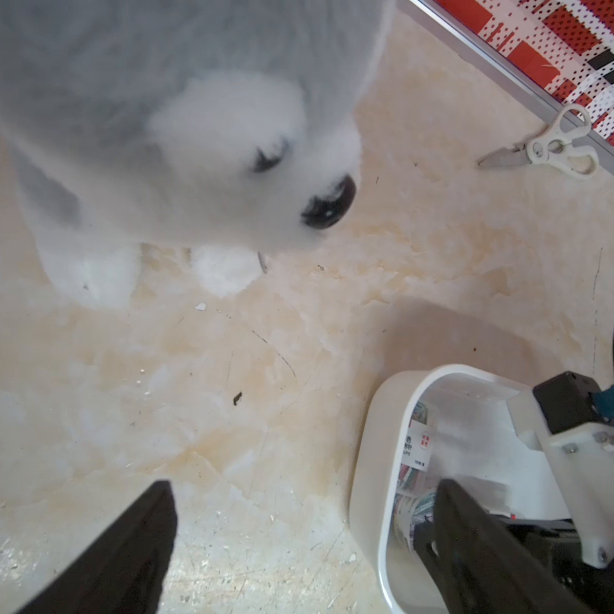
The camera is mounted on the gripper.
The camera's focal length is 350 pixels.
**Question:** Stretching a string straight from the camera to each, which of the black nose or the white plush dog needs more string?
**Answer:** the black nose

**Question:** Moving leftward in the image from the black nose, is the gripper heading toward or away from the white plush dog?
**Answer:** toward

**Question:** If the black nose and the white plush dog swapped places, which way would the white plush dog have to move across the image, right or left?
**Answer:** right

**Question:** Is the right half of the image free of the part of the white storage box at [503, 472]?
**Answer:** no

**Question:** If a sonar at the camera pinged, whose echo would come back last, the black nose or the white plush dog?
**Answer:** the black nose

